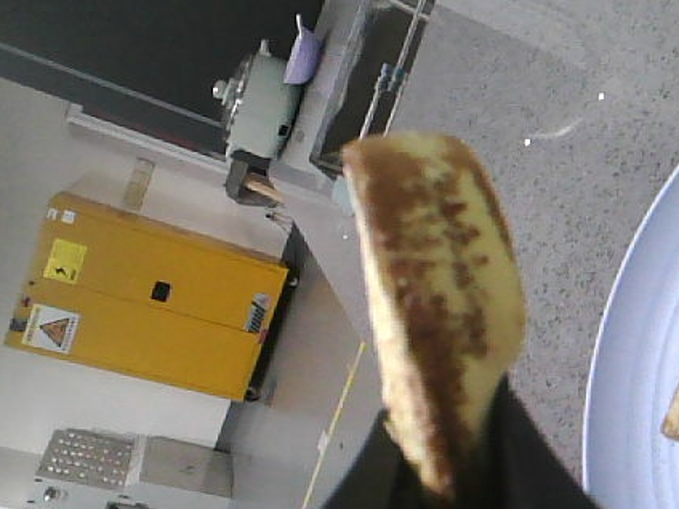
Judging by the image, how wide do you think the bread at [437, 255] is? ~0.8 inches.
The bread at [437, 255], length end to end? ~1.7 inches.
